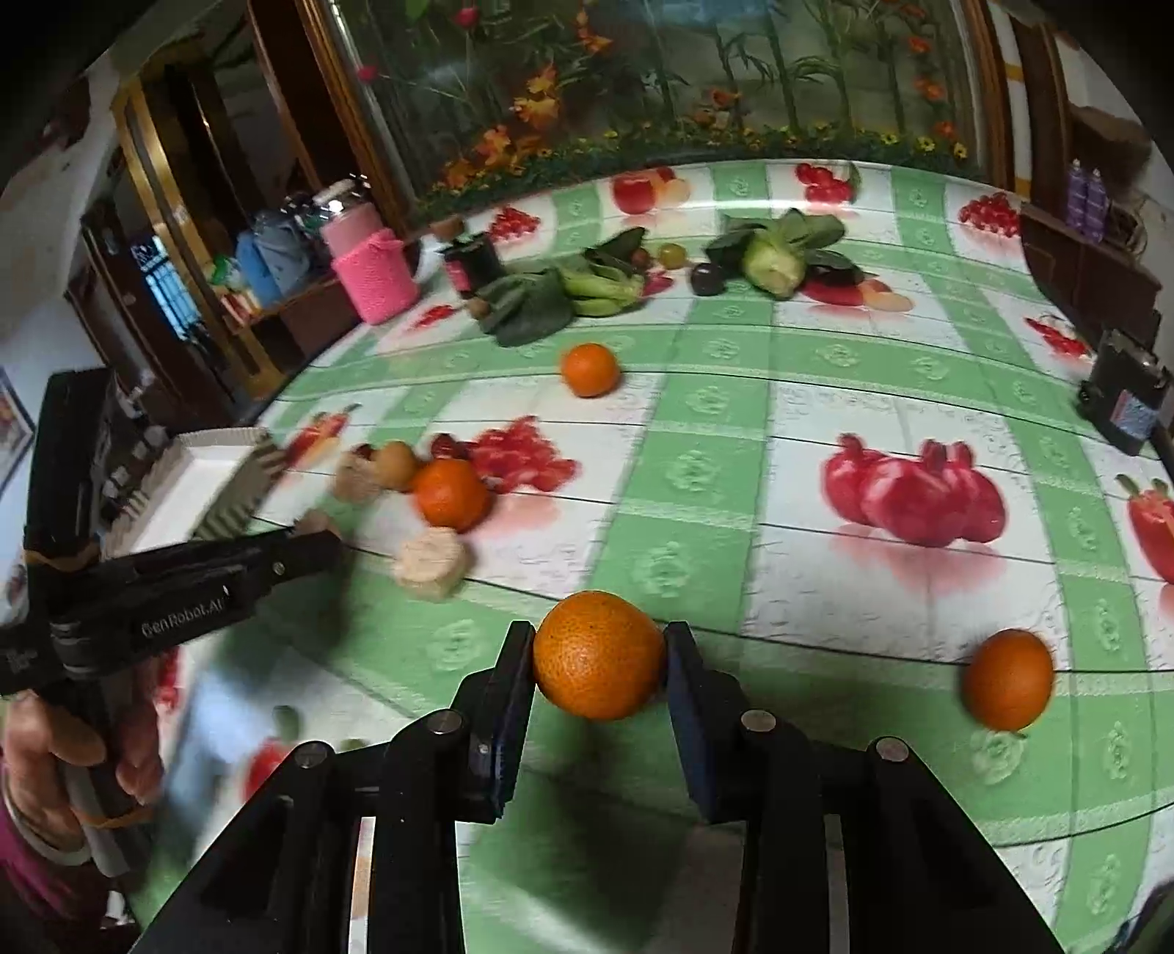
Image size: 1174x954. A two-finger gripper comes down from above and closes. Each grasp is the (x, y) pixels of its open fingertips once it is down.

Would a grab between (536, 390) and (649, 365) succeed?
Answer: Yes

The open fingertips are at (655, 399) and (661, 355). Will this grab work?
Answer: No

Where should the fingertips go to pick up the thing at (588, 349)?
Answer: [[558, 410], [630, 359]]

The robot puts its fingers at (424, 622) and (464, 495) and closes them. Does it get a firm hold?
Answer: No

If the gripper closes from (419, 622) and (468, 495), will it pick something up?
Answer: No

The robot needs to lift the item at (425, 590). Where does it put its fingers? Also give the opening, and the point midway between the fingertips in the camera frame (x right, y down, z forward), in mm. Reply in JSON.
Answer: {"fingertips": [[389, 575], [498, 564]], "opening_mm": 54, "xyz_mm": [-62, 20, 179]}

